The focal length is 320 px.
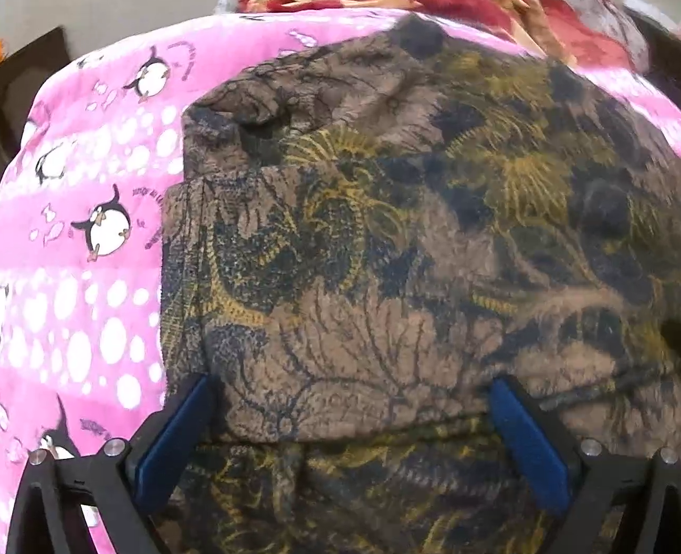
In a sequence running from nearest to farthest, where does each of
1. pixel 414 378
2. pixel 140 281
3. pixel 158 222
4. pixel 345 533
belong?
pixel 345 533, pixel 414 378, pixel 140 281, pixel 158 222

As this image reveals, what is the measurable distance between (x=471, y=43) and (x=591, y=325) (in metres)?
0.208

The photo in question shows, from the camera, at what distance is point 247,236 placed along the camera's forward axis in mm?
123

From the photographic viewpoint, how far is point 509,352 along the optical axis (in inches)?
4.19

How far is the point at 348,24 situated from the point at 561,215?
0.694 ft

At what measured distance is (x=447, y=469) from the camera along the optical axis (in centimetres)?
8.8

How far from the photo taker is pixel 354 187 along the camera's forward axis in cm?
14.0

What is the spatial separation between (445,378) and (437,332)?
0.017 metres

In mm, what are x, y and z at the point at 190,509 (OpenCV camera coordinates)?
(-51, 76, 78)

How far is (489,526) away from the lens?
7.5 cm

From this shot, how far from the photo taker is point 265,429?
96 mm

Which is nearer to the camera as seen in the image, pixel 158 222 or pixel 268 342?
pixel 268 342

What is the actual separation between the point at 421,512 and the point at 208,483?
70 millimetres

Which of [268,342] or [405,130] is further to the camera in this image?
[405,130]

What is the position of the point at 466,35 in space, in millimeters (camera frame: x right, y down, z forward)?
(141, -280, 274)

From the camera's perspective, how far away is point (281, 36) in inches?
7.26

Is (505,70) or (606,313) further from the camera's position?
(505,70)

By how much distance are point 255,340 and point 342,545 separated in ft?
0.250

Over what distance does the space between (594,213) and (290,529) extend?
20.9 centimetres

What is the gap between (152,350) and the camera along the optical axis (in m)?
0.119

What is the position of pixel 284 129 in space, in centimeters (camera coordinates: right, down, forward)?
(-3.3, -8.5, 17.1)

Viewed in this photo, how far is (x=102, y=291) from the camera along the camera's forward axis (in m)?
0.133

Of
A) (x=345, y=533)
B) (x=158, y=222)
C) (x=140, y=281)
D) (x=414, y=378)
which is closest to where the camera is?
(x=345, y=533)
